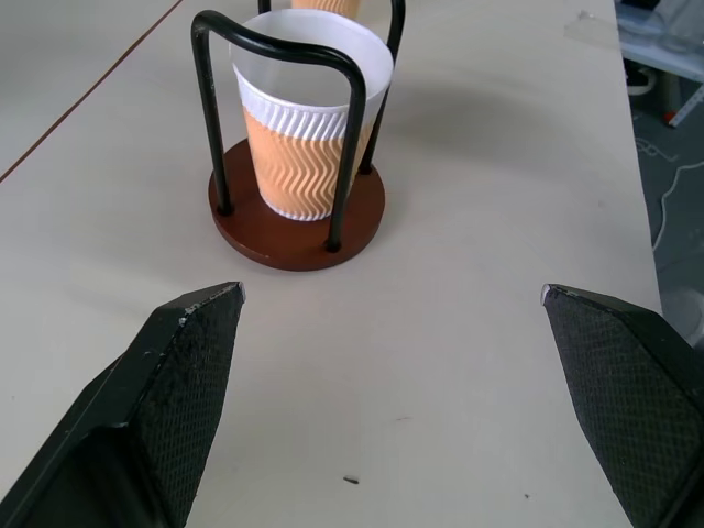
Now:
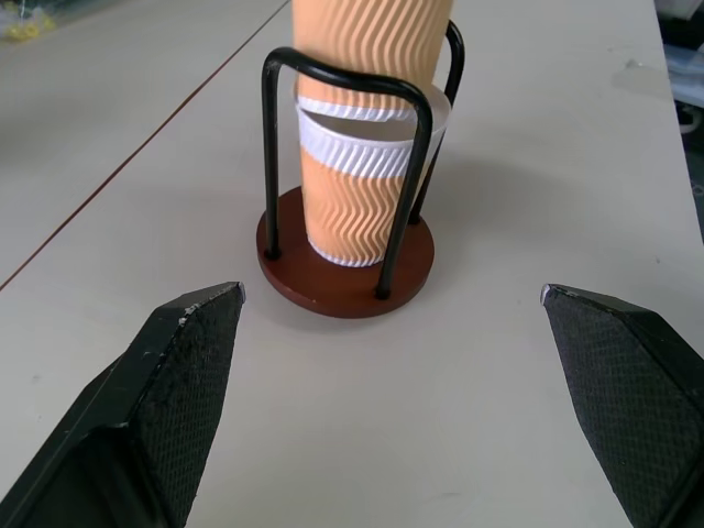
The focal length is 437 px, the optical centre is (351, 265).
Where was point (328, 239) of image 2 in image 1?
[278, 195]
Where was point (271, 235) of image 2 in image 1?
[221, 193]
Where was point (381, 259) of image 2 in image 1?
[330, 213]
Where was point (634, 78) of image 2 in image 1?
[584, 29]
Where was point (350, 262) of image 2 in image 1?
[301, 216]
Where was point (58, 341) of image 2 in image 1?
[13, 303]
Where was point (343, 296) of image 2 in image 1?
[296, 250]
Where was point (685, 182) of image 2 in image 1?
[625, 133]
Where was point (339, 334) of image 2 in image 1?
[293, 287]
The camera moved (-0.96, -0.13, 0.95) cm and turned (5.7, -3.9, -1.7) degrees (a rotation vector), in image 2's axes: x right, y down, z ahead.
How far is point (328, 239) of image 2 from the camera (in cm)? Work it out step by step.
In image 1: (278, 195)
Lens distortion: small
Without the rotation = (278, 195) rotated by (-5.7, 3.9, 1.7) degrees = (310, 238)
Parallax in x = 310 - 328 = -18 px
Pixels from centre = 310 - 351 = -41 px
Depth = (focal length * move right - pixels from centre * move ahead) / parallax = (437 * (-0.96) - (-41) * 0.95) / (-18) = (-419.52 - (-38.95)) / (-18) = -380.57 / (-18) = 21.1 cm
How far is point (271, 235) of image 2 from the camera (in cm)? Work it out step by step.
In image 1: (221, 193)
Lens distortion: small
Without the rotation = (221, 193) rotated by (-5.7, 3.9, 1.7) degrees = (256, 235)
Parallax in x = 256 - 271 = -15 px
Pixels from centre = 256 - 351 = -95 px
Depth = (focal length * move right - pixels from centre * move ahead) / parallax = (437 * (-0.96) - (-95) * 0.95) / (-15) = (-419.52 - (-90.25)) / (-15) = -329.27 / (-15) = 22.0 cm
